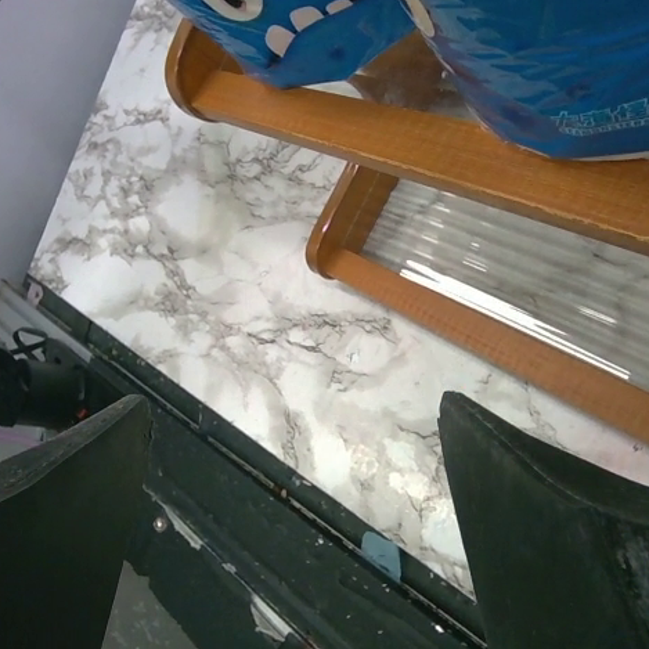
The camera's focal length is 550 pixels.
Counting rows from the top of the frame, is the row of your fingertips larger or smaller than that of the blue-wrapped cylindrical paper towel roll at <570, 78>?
Larger
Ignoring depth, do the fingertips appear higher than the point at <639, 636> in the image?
Yes
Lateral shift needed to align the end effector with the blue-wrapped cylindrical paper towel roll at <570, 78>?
5.7 cm to the right
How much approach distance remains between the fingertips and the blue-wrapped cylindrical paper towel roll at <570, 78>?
Around 2.7 cm
